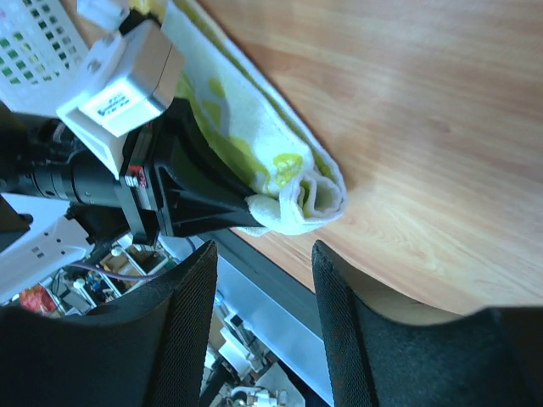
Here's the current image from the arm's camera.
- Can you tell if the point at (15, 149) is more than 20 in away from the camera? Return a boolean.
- false
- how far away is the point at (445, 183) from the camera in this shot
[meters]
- about 0.148 m
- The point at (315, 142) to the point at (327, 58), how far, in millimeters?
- about 51 mm
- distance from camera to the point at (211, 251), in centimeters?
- about 12.9 cm
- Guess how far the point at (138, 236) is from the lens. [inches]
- about 9.5 in
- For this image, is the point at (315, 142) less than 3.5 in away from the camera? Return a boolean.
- false
